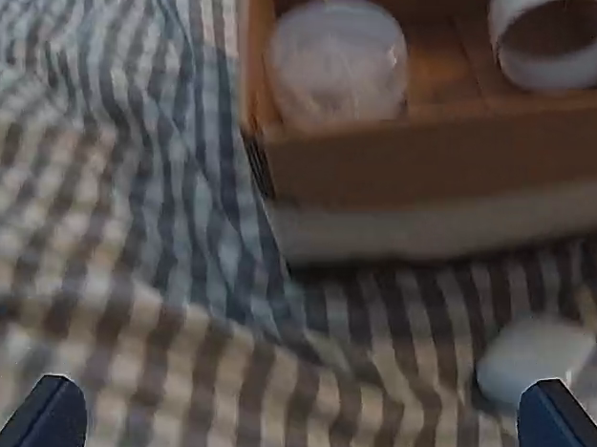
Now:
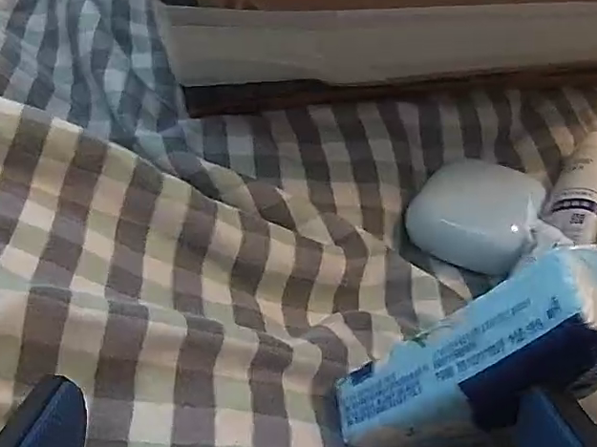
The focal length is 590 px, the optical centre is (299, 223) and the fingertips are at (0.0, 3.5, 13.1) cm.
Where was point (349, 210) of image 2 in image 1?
[428, 368]
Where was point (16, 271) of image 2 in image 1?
[164, 434]
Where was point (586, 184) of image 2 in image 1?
out of view
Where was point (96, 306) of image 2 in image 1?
out of view
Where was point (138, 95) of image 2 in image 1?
[250, 270]
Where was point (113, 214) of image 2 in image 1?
[236, 383]
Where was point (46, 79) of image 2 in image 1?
[168, 251]
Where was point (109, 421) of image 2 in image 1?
out of view
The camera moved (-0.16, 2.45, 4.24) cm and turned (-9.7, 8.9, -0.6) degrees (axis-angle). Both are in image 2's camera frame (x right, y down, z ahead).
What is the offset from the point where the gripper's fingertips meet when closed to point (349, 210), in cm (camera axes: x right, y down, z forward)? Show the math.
Same point in image 1: (428, 368)
Lens distortion: too large to triangulate
Estimated depth ≈ 21.1 cm
Right of the camera = (x - centre x) × depth / focal length = (349 - 299) × 21.1 / 590 = 1.8 cm
Down from the camera = (y - centre y) × depth / focal length = (210 - 223) × 21.1 / 590 = -0.5 cm
Offset = (right, down, depth) - fingertips = (1.8, -0.5, 21.1) - (0.0, 3.5, 13.1) = (1.8, -4.0, 8.0) cm
Between the fingers? no
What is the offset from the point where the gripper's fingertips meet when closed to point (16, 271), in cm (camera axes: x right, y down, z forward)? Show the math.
Same point in image 1: (164, 434)
Lens distortion: too large to triangulate
Estimated depth ≈ 12.4 cm
Right of the camera ≈ -6.5 cm
Down from the camera ≈ 1.1 cm
Offset = (right, down, depth) - fingertips = (-6.5, 1.1, 12.4) - (0.0, 3.5, 13.1) = (-6.5, -2.4, -0.7) cm
Between the fingers? no
